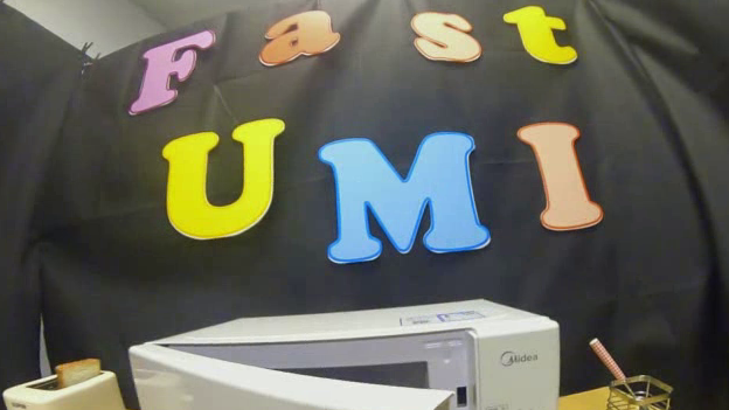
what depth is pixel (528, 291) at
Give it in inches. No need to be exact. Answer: 27
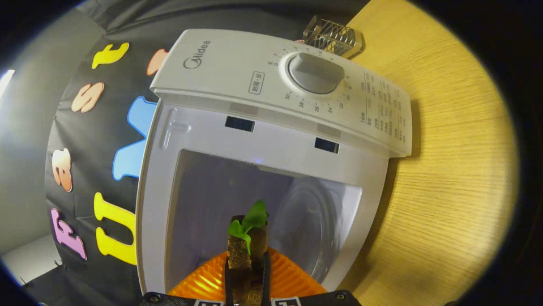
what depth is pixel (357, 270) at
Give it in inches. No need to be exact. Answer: 6
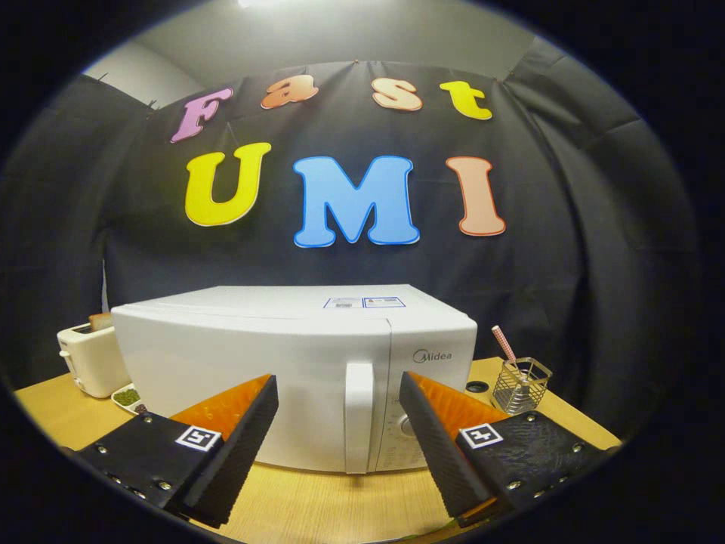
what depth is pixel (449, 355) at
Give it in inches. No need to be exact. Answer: 7
